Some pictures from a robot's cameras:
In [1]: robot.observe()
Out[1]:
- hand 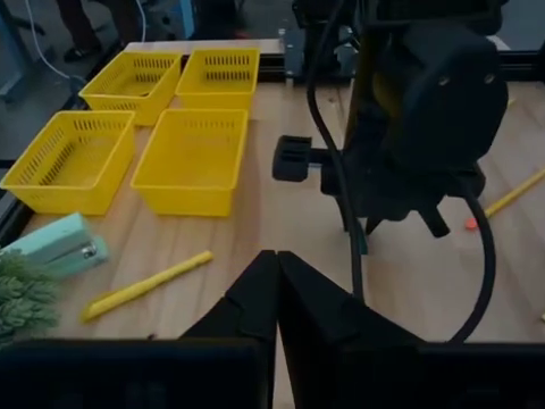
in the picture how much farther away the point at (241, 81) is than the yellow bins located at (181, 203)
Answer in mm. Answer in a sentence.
Compared with the yellow bins located at (181, 203), the point at (241, 81) is farther from the lens by 236 mm.
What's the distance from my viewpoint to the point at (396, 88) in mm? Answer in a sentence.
From the lens, the point at (396, 88) is about 220 mm away.
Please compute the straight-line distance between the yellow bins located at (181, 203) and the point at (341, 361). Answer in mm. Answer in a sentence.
The yellow bins located at (181, 203) and the point at (341, 361) are 359 mm apart.
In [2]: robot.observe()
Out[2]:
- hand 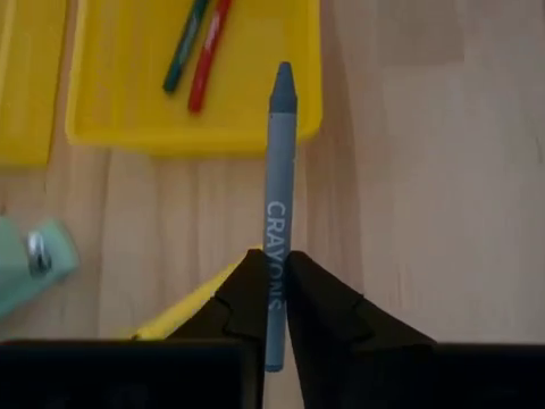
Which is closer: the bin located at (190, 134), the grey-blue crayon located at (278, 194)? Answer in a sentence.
The bin located at (190, 134) and the grey-blue crayon located at (278, 194) differ in depth, and the closer of them is the grey-blue crayon.
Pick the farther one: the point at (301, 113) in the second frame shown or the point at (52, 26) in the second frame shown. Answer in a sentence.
Comparing the point at (52, 26) in the second frame shown and the point at (301, 113) in the second frame shown, the more distant object is the point at (52, 26) in the second frame shown.
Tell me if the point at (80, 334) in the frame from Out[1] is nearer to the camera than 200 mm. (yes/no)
no
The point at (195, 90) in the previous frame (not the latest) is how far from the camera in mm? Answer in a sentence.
The distance from the camera to the point at (195, 90) in the previous frame (not the latest) is 592 mm.
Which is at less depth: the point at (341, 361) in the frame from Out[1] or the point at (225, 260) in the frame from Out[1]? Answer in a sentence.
Of the point at (341, 361) in the frame from Out[1] and the point at (225, 260) in the frame from Out[1], nearest the camera position is the point at (341, 361) in the frame from Out[1].
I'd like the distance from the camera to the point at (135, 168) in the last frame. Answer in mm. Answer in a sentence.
The point at (135, 168) in the last frame sits 213 mm from the camera.
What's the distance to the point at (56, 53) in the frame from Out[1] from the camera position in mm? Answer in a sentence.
The point at (56, 53) in the frame from Out[1] sits 2684 mm from the camera.
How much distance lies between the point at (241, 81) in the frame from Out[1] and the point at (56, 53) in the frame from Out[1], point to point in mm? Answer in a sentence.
The point at (241, 81) in the frame from Out[1] and the point at (56, 53) in the frame from Out[1] are 2759 mm apart.
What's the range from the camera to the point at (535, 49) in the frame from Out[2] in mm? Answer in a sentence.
The distance from the camera to the point at (535, 49) in the frame from Out[2] is 220 mm.
